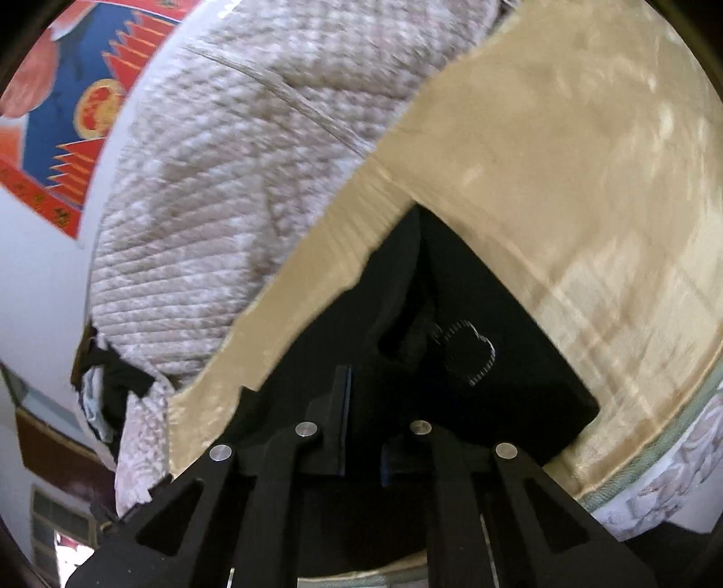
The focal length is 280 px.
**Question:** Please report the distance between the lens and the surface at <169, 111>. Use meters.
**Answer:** 0.31

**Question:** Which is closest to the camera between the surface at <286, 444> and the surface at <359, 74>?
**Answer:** surface at <286, 444>

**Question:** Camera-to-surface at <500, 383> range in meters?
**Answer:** 0.11

